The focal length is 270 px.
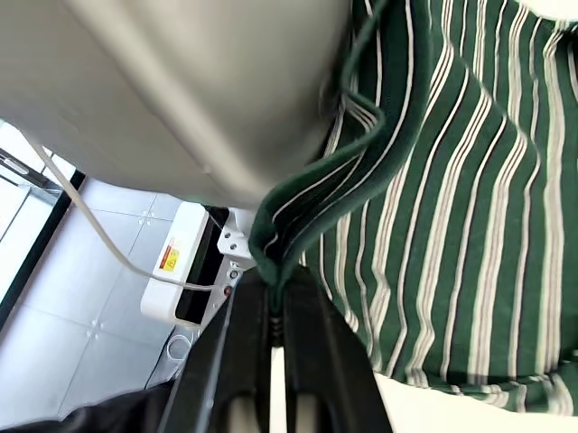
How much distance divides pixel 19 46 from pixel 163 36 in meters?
0.06

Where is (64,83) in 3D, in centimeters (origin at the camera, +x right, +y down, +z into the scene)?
(-8.3, -5.8, 10.2)

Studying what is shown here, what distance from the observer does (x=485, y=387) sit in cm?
15.5

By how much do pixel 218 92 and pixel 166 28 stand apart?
0.03m

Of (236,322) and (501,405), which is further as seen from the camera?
(501,405)

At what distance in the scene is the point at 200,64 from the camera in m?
0.10

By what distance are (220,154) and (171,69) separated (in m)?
0.04

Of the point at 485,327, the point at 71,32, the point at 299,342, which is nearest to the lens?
the point at 299,342

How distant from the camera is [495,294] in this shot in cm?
15.4

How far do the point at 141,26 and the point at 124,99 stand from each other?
28 mm

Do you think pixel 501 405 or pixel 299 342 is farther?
pixel 501 405

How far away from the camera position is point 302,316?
6.5 centimetres

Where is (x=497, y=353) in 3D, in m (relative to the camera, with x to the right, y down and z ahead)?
(0.119, 0.066, 0.155)

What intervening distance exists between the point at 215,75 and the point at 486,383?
0.21 meters

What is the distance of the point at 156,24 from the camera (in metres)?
0.09

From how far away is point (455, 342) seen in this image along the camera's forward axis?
15.4 centimetres

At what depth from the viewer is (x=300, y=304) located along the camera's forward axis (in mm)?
68

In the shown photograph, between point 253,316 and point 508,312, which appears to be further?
point 508,312

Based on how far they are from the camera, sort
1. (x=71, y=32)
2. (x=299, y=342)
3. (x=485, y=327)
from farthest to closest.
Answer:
(x=485, y=327) → (x=71, y=32) → (x=299, y=342)

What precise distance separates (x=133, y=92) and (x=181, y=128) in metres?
0.02

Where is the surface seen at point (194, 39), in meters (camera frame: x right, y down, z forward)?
(-0.031, -0.067, 0.093)

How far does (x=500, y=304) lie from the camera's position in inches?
6.13

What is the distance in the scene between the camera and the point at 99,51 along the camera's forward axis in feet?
0.28
